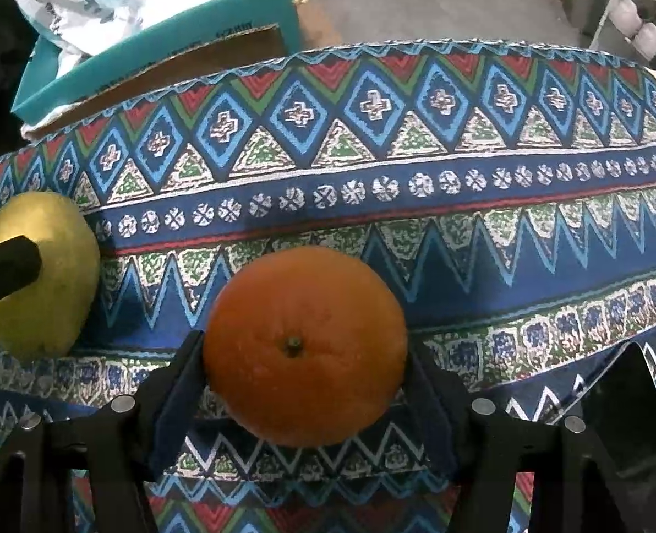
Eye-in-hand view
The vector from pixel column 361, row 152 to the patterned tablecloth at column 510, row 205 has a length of 8 centimetres.
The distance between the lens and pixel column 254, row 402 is 9 centimetres.
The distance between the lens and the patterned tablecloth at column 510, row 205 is 14 centimetres.
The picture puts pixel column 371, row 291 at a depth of 10 centimetres.
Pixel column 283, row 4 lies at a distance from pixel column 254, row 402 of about 34 centimetres.
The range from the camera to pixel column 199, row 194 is 15 centimetres.
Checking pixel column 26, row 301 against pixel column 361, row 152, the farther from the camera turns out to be pixel column 361, row 152.
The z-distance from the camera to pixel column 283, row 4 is 26 centimetres.
